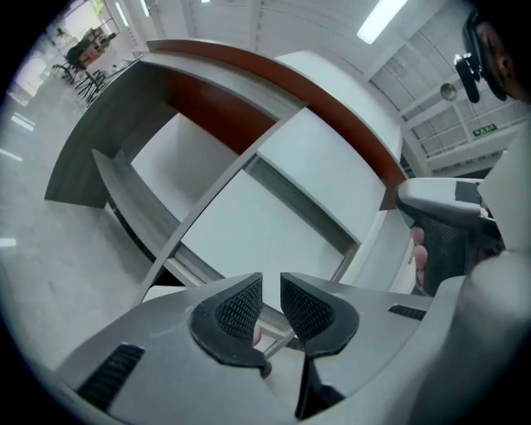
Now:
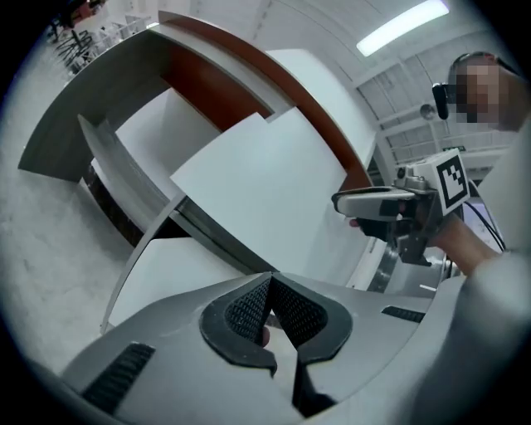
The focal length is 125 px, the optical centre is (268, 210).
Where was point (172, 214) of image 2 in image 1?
[169, 265]
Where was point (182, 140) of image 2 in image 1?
[198, 164]
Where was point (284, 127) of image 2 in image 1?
[297, 138]
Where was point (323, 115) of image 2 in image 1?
[346, 114]
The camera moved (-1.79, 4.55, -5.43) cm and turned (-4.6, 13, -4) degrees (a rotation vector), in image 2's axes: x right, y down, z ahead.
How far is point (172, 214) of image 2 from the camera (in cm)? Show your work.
In image 1: (169, 265)
Lens distortion: too large to triangulate
Depth by eye ≈ 15.5 cm
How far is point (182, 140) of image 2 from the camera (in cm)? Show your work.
In image 1: (198, 164)
Lens distortion: too large to triangulate
Depth by eye ≈ 46.7 cm
